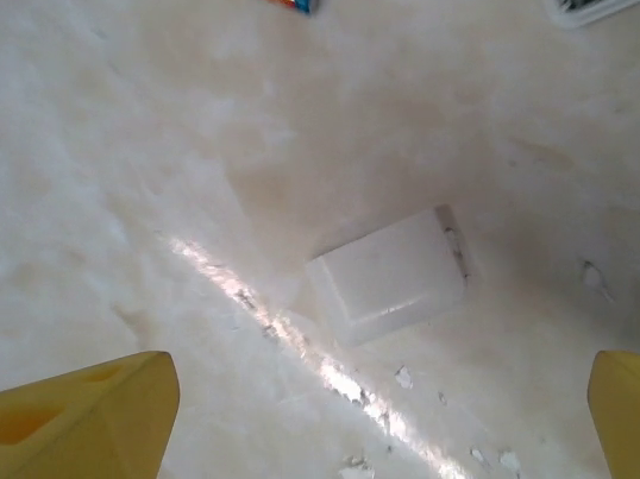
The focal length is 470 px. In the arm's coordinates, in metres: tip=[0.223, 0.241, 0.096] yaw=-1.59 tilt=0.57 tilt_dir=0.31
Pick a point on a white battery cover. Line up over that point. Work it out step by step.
White battery cover: at (387, 275)
Where the gripper would land: (428, 312)
Gap right in the image ≈ -0.015 m
Gap up in the image ≈ 0.014 m
Image right, in the arm's axes = (cos(yaw), sin(yaw)) = (cos(-1.59), sin(-1.59)) = (-0.019, -1.000)
Image up, in the arm's axes = (-sin(yaw), cos(yaw)) = (1.000, -0.019)
Move = gap right * image right + gap up * image up = -0.015 * (-0.019, -1.000) + 0.014 * (1.000, -0.019) = (0.014, 0.015) m
Target = tip + move = (0.223, 0.241) + (0.014, 0.015) = (0.237, 0.256) m
Distance to move = sqrt(0.014^2 + 0.015^2) = 0.021 m
Lined up to begin with (within 0.02 m)? 0.021 >= 0.02, so no
